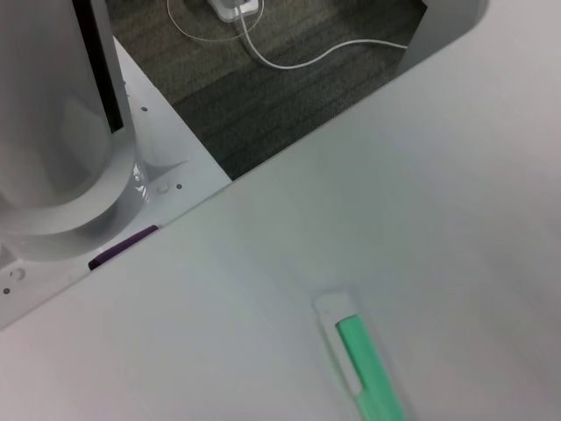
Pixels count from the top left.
<question>In this picture, how far from the camera is the spot at [218, 195]?
A. 0.393m
B. 0.220m
C. 0.123m</question>
<answer>B</answer>
<question>How far into the scene is the spot at [26, 337], counting from the camera?
A. 0.272m
B. 0.189m</question>
<answer>B</answer>
<question>Distance from the spot at [458, 335] to the spot at [367, 393]?
A. 0.044m
B. 0.081m</question>
<answer>A</answer>
